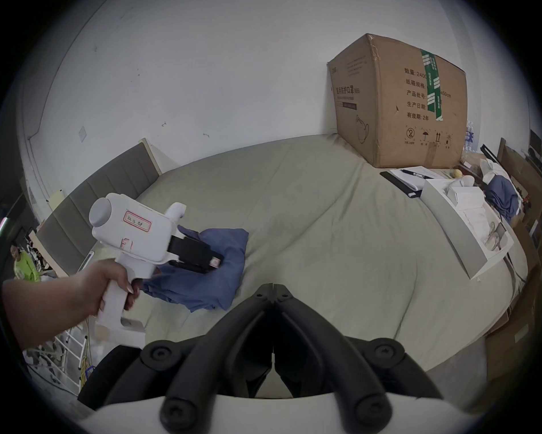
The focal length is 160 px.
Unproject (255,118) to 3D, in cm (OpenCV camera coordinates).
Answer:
(-10.5, -66.8, 97.2)

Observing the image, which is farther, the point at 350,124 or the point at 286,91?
the point at 286,91

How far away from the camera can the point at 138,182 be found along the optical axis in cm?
98.7

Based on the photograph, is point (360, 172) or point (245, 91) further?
point (245, 91)

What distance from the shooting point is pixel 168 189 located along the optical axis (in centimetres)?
80.8

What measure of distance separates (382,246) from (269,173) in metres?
0.47

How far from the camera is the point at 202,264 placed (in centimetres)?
23.5

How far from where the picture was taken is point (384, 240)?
282mm

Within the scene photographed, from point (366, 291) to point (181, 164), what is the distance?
148.3cm

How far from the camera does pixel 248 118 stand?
3.192 feet

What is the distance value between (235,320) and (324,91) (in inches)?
46.81

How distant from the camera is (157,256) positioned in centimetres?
16.7

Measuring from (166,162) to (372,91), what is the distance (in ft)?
5.00

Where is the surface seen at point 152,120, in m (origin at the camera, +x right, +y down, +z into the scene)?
(-0.974, -0.798, 0.948)

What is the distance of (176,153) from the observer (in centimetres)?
115.3

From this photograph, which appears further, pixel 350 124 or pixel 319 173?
pixel 350 124

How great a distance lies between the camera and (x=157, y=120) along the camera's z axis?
957 mm

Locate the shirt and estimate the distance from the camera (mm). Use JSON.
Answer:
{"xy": [226, 252], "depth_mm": 300}
